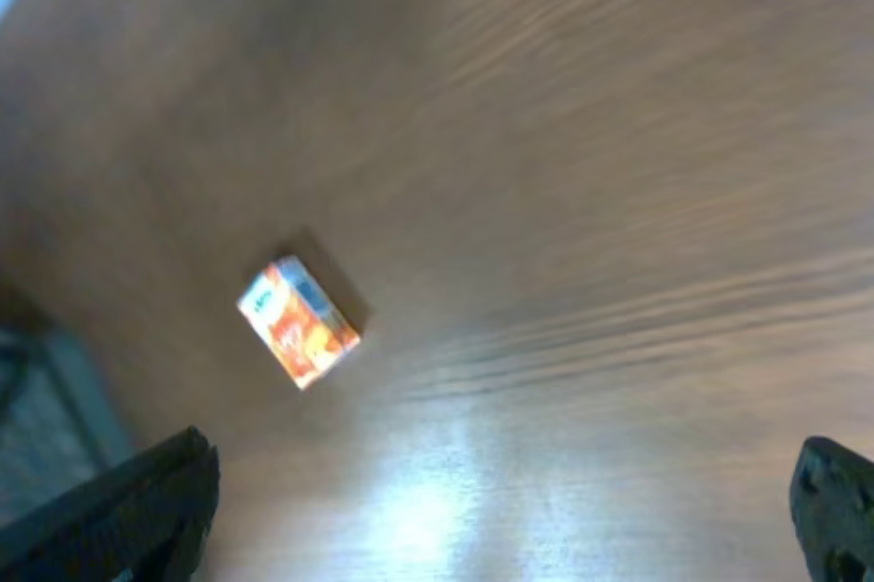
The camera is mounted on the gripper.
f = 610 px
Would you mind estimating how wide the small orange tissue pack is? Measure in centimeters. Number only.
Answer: 7.8
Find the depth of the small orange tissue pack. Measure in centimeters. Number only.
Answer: 40.5
